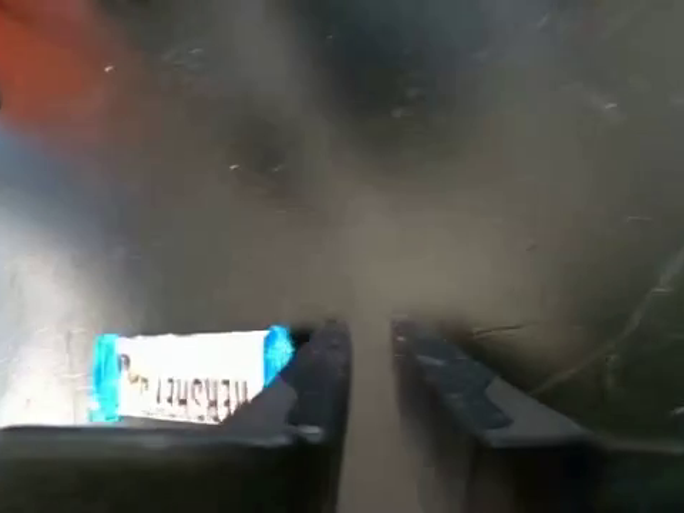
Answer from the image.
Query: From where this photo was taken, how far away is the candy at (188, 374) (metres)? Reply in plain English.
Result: From the lens, the candy at (188, 374) is about 0.157 metres away.
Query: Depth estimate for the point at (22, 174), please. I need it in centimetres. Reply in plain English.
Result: The camera is separated from the point at (22, 174) by 23.6 centimetres.
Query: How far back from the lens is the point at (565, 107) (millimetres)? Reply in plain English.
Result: From where the picture was taken, the point at (565, 107) is about 117 millimetres away.
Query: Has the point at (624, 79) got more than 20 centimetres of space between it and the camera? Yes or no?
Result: No
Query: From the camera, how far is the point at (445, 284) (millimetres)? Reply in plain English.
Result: From the viewpoint of this photo, the point at (445, 284) is 125 millimetres away.
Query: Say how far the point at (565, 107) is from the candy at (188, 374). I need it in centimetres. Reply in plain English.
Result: The Euclidean distance from the point at (565, 107) to the candy at (188, 374) measures 13.9 centimetres.
